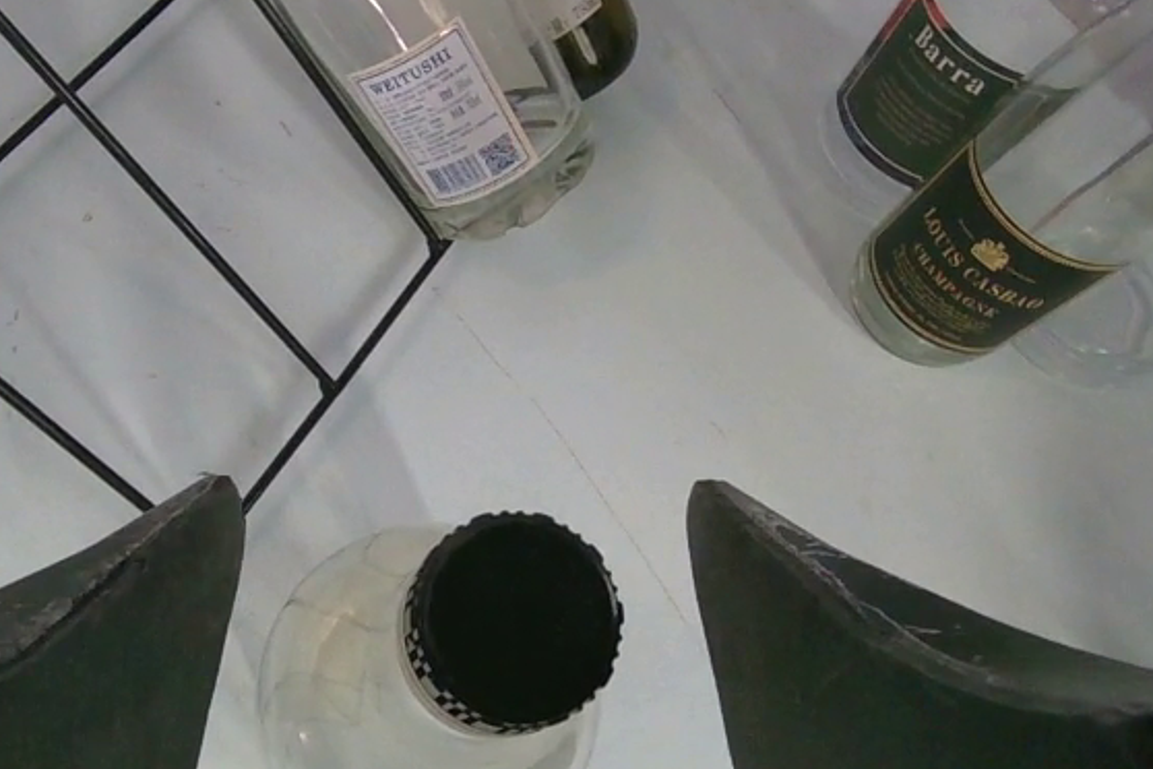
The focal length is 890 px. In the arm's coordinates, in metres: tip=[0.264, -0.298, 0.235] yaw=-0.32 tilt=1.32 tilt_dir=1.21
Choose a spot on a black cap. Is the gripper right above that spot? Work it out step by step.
Black cap: at (511, 606)
Spot straight below the gripper: (382, 675)
Offset right in the picture ≈ 0.003 m
Offset up in the picture ≈ -0.023 m (as if seen from straight overhead; perspective puts the point's pixel above the landing spot)
Picture right, in the arm's axes = (cos(yaw), sin(yaw)) = (cos(-0.32), sin(-0.32)) = (0.949, -0.315)
Picture up, in the arm's axes = (-sin(yaw), cos(yaw)) = (0.315, 0.949)
Move = offset right × picture right + offset up × picture up = 0.003 × (0.949, -0.315) + (-0.023) × (0.315, 0.949) = (-0.004, -0.023) m
Goal = tip + move = (0.264, -0.298) + (-0.004, -0.023) = (0.260, -0.321) m
Length of the move = √((-0.004)² + (-0.023)²) = 0.023 m
Lined up (within 0.02 m)? 0.023 ≥ 0.02, so no
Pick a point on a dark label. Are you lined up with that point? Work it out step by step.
Dark label: at (965, 280)
Spot straight below the gripper: (382, 675)
Offset right in the picture ≈ 0.238 m
Offset up in the picture ≈ 0.156 m
Picture right, in the arm's axes = (cos(yaw), sin(yaw)) = (cos(-0.32), sin(-0.32)) = (0.949, -0.315)
Picture up, in the arm's axes = (-sin(yaw), cos(yaw)) = (0.315, 0.949)
Move = offset right × picture right + offset up × picture up = 0.238 × (0.949, -0.315) + 0.156 × (0.315, 0.949) = (0.275, 0.073) m
Goal = tip + move = (0.264, -0.298) + (0.275, 0.073) = (0.539, -0.225) m
Length of the move = √(0.275² + 0.073²) = 0.285 m
Lined up (within 0.02 m)? 0.285 ≥ 0.02, so no
